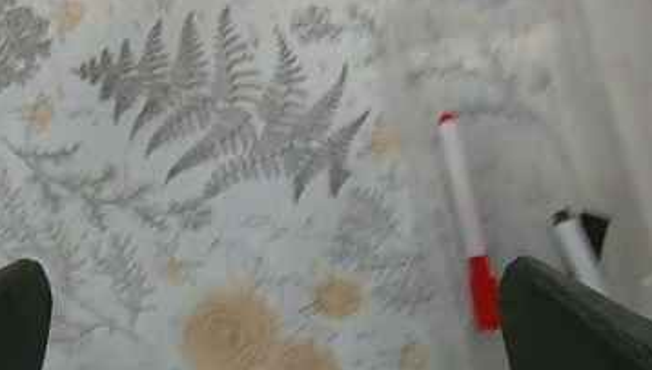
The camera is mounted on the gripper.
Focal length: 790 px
distance from camera to the surface at (53, 188) (cm) = 39.9
distance from camera to the surface at (614, 15) (cm) = 30.9
distance from camera to the surface at (394, 155) (cm) = 40.0
distance from camera to the surface at (529, 8) (cm) = 41.8
distance from camera to the surface at (452, 332) (cm) = 37.7
distance from camera to the surface at (325, 199) (cm) = 39.5
the surface at (580, 2) camera distance (cm) = 33.6
